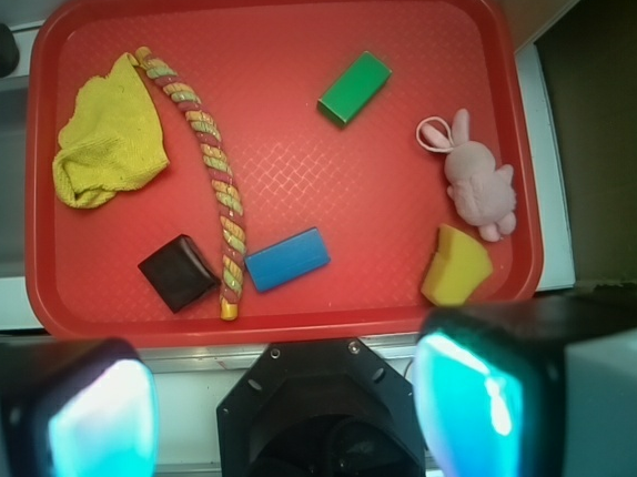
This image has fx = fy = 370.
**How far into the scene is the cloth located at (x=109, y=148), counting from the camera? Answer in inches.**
10.1 in.

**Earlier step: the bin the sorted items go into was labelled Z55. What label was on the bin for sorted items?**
The bin was labelled Z55.

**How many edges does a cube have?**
A cube has twelve edges.

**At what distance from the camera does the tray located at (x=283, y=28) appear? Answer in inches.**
11.7 in.

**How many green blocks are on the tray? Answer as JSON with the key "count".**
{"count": 1}

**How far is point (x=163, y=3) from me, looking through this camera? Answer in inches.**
11.1 in.

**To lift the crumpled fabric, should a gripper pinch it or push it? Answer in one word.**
Pinch

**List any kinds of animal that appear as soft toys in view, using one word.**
Rabbit

